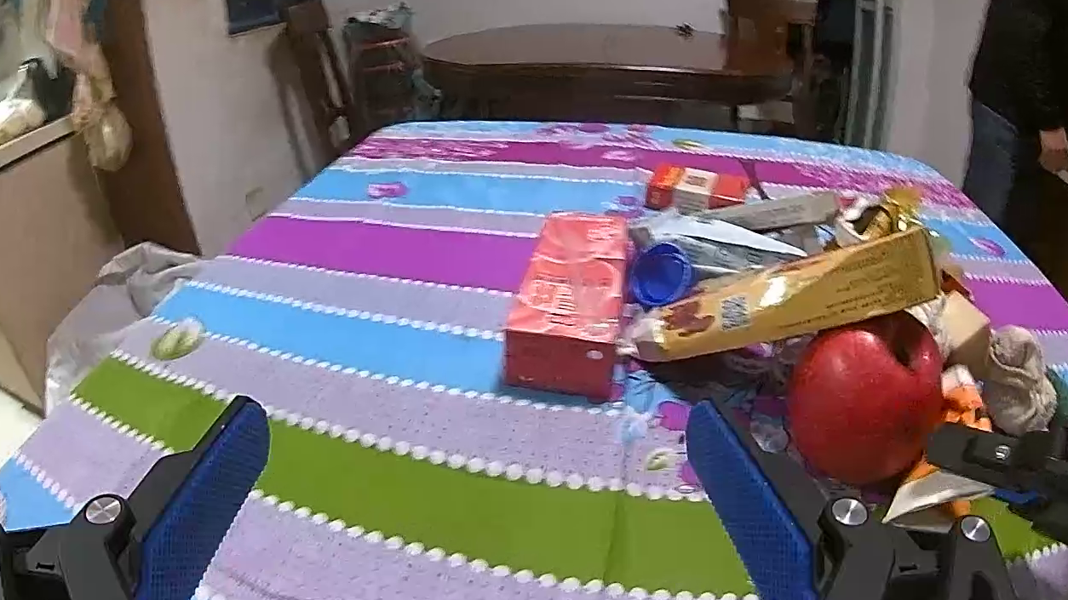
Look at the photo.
[request] distance from the blue cap seen at x=664, y=275 to the red carton seen at x=570, y=302 (centimeters)? Format: JSON
[reply] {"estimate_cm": 7.8}
[request] Estimate the red carton seen at x=570, y=302's real width, not how big it looks in the image. Answer in centimeters. Format: JSON
[reply] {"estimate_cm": 5.6}
